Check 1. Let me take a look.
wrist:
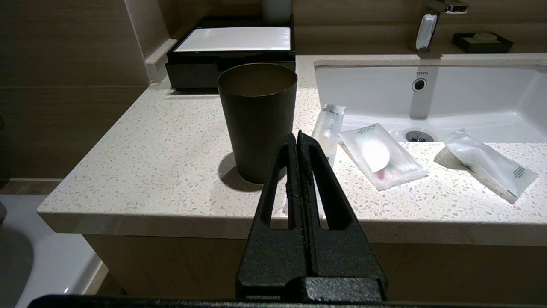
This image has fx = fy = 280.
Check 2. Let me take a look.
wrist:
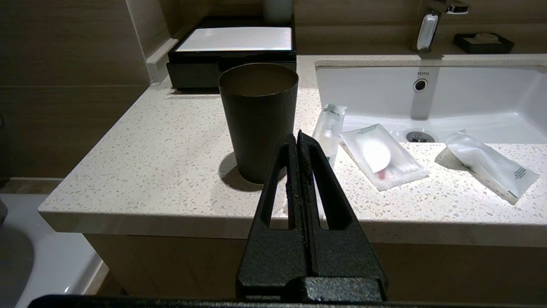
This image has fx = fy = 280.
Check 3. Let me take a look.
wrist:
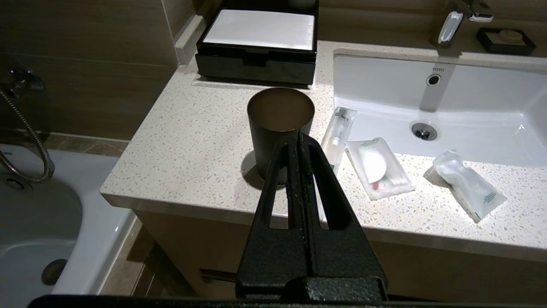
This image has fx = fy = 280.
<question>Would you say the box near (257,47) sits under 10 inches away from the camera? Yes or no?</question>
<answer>no</answer>
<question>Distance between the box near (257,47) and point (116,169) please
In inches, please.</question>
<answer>12.1 inches</answer>
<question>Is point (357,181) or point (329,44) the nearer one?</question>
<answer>point (357,181)</answer>
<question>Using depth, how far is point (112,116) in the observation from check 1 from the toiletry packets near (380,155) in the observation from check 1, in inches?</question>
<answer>22.7 inches</answer>
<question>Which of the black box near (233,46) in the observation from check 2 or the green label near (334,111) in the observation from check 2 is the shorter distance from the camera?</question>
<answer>the green label</answer>
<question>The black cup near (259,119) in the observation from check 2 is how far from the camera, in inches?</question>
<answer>10.4 inches</answer>
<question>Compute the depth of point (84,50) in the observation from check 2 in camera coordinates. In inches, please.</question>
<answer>20.8 inches</answer>
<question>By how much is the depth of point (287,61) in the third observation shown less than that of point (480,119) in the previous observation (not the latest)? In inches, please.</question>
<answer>5.6 inches</answer>
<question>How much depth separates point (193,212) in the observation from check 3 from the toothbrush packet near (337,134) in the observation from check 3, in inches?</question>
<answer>2.4 inches</answer>
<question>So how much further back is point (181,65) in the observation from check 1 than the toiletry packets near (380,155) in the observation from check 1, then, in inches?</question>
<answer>5.7 inches</answer>
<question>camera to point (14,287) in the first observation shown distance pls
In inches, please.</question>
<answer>18.8 inches</answer>
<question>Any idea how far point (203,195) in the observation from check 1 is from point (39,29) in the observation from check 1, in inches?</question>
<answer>19.7 inches</answer>
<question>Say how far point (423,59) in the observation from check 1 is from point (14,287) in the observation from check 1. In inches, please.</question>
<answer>35.6 inches</answer>
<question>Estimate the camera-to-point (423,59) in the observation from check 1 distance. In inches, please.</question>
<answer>24.1 inches</answer>
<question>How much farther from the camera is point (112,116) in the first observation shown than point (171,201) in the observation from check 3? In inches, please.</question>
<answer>10.2 inches</answer>
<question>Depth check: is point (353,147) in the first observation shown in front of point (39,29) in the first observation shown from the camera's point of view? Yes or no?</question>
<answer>yes</answer>
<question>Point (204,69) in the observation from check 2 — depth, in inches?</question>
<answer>19.0 inches</answer>
